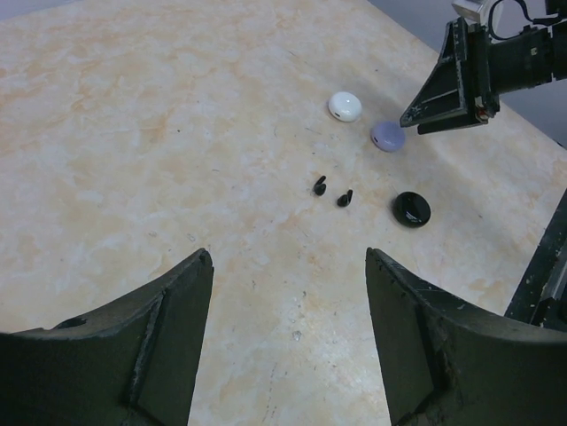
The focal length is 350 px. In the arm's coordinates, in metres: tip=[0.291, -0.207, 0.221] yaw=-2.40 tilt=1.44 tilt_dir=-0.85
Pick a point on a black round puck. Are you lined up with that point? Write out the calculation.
Black round puck: at (412, 210)
Going straight down, the gripper lands at: (246, 352)
Offset right in the picture ≈ 0.193 m
Offset up in the picture ≈ 0.172 m
Picture right, in the arm's axes = (cos(yaw), sin(yaw)) = (cos(-2.40), sin(-2.40)) = (-0.737, -0.675)
Picture up, in the arm's axes = (-sin(yaw), cos(yaw)) = (0.675, -0.737)
Move = offset right * picture right + offset up * picture up = 0.193 * (-0.737, -0.675) + 0.172 * (0.675, -0.737) = (-0.026, -0.257) m
Goal = tip + move = (0.291, -0.207) + (-0.026, -0.257) = (0.265, -0.464) m
Length of the move = sqrt((-0.026)^2 + (-0.257)^2) = 0.258 m
Lined up (within 0.02 m)? 0.258 >= 0.02, so no
